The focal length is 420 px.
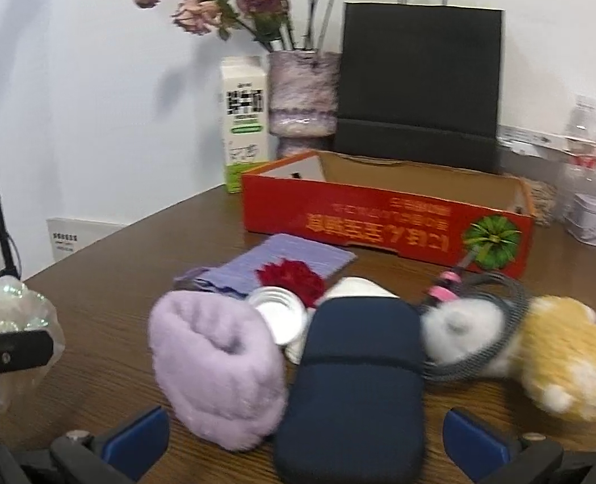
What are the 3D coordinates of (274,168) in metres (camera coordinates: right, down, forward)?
(-0.031, -0.098, 0.560)

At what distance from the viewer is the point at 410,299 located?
1.175 feet

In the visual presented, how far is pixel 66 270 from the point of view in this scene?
1.395 ft

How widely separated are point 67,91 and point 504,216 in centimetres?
115.0

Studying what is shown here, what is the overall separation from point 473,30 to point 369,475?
602mm

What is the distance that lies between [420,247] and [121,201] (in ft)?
2.890

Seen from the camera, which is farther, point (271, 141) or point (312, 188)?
point (271, 141)

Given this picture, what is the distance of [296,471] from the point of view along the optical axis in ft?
0.543

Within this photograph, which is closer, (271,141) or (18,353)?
(18,353)

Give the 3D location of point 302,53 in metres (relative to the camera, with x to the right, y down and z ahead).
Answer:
(0.006, -0.307, 0.634)

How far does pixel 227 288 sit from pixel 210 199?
348 millimetres

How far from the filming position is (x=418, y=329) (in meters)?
0.249

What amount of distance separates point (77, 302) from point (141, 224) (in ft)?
0.739

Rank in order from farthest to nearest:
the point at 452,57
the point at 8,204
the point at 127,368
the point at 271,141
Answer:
the point at 8,204 > the point at 271,141 > the point at 452,57 > the point at 127,368

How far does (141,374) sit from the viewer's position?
0.844 ft

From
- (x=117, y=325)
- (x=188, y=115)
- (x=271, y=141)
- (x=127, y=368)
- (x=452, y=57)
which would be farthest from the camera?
(x=188, y=115)

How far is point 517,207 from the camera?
1.664 ft

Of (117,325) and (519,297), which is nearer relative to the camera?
(519,297)

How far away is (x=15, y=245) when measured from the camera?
1.373 metres

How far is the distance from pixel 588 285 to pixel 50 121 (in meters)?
1.347

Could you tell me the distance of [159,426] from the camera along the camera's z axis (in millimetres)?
113

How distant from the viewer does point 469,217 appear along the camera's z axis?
393 millimetres

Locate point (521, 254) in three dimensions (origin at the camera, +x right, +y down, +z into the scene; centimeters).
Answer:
(22.3, 0.6, 38.1)
